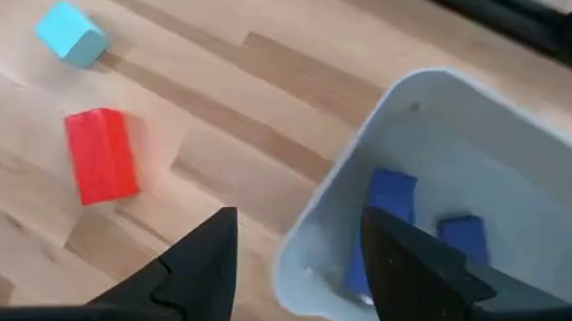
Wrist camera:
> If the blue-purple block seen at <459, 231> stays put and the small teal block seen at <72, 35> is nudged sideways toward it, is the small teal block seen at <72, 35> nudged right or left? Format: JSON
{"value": "right"}
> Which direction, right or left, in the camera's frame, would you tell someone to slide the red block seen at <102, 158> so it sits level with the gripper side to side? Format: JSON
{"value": "right"}
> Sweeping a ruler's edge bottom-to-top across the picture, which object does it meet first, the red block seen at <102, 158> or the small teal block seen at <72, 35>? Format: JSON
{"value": "the red block"}
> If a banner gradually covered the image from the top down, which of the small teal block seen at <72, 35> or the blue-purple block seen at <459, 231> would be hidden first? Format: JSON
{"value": "the small teal block"}
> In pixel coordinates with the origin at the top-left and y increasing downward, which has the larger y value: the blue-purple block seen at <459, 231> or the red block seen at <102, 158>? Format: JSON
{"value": "the blue-purple block"}
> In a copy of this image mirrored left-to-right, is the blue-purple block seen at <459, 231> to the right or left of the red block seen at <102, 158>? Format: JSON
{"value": "left"}
